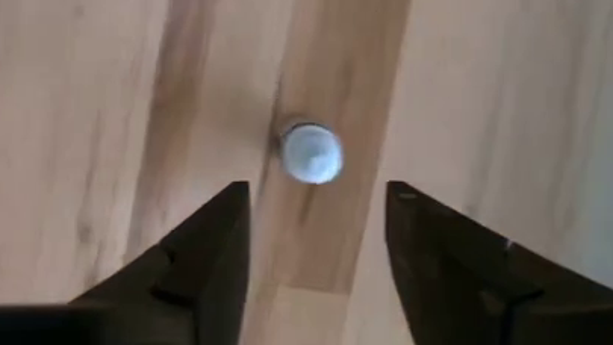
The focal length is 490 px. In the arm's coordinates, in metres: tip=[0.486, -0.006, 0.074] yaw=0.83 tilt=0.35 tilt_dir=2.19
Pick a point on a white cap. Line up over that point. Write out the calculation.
White cap: at (309, 142)
Where the gripper would land: (299, 175)
Error right in the image ≈ 0.003 m
Error up in the image ≈ 0.010 m
Image right, in the arm's axes = (cos(yaw), sin(yaw)) = (cos(0.83), sin(0.83)) = (0.675, 0.738)
Image up, in the arm's axes = (-sin(yaw), cos(yaw)) = (-0.738, 0.675)
Move = error right * image right + error up * image up = 0.003 * (0.675, 0.738) + 0.010 * (-0.738, 0.675) = (-0.005, 0.009) m
Goal = tip + move = (0.486, -0.006) + (-0.005, 0.009) = (0.481, 0.003) m
Distance to move = sqrt((-0.005)^2 + 0.009^2) = 0.010 m
Lined up already (within 0.02 m)? 0.010 < 0.02, so yes
